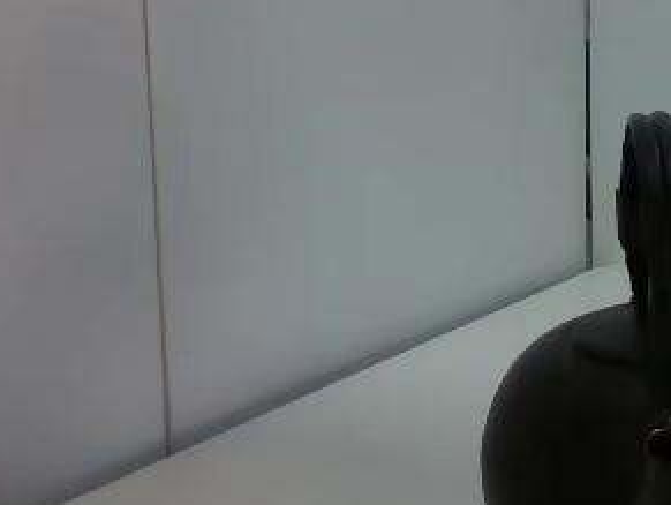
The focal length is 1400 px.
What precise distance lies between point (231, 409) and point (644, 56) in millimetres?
398

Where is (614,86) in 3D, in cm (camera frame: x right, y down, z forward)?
(19.0, -11.3, 94.0)

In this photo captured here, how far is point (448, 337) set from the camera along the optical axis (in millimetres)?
822

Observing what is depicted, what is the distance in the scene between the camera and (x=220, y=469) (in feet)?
2.066

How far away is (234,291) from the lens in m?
0.692

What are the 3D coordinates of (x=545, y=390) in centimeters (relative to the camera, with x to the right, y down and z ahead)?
(6.4, 4.2, 42.6)

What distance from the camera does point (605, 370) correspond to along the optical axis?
416 mm

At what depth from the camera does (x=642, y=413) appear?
401mm

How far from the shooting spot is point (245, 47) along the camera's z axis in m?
0.677

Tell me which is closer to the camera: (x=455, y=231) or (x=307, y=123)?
(x=307, y=123)

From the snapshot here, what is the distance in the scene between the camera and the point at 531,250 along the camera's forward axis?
914 millimetres

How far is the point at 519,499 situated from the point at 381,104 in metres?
0.378

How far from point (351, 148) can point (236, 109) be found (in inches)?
3.70

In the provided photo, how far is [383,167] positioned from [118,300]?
0.649 ft

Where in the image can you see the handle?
(658, 190)

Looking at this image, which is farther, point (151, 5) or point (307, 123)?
point (307, 123)

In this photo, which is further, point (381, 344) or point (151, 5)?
point (381, 344)

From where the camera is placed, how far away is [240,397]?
0.704m
